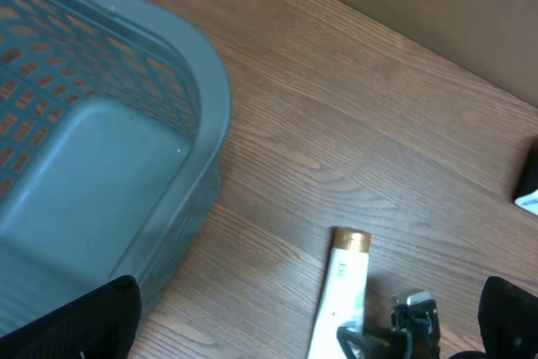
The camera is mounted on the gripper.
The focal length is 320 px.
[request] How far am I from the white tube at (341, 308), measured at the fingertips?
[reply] About 355 mm from the white tube at (341, 308).
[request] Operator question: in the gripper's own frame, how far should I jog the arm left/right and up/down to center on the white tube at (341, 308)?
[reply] It's 48 mm right and 262 mm down.
